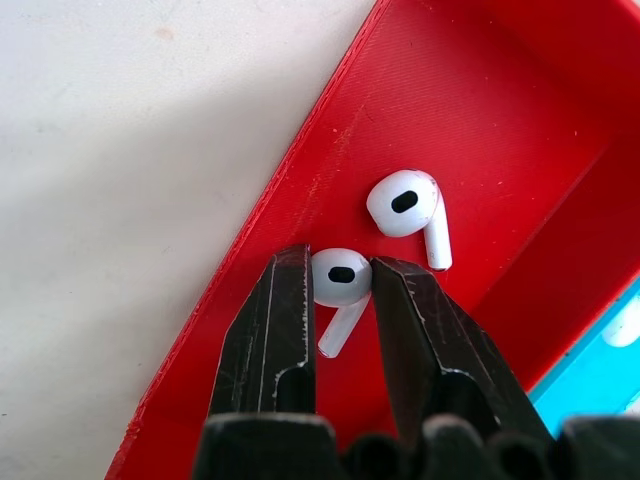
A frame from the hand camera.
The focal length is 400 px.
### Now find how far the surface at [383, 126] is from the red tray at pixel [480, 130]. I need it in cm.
2.6cm or so.

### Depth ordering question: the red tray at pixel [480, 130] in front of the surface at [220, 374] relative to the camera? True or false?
false

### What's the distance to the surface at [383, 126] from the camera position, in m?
Roughly 0.095m.

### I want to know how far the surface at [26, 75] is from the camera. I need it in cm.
About 8.5cm.

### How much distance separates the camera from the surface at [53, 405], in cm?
11.1cm, roughly.

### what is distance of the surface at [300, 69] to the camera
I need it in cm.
Approximately 9.0cm.

